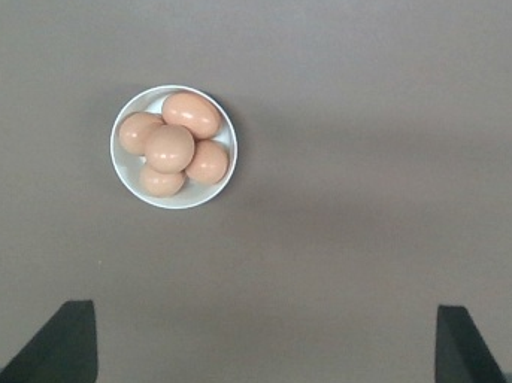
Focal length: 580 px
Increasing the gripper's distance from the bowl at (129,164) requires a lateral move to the right.
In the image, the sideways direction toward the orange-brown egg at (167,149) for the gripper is left.
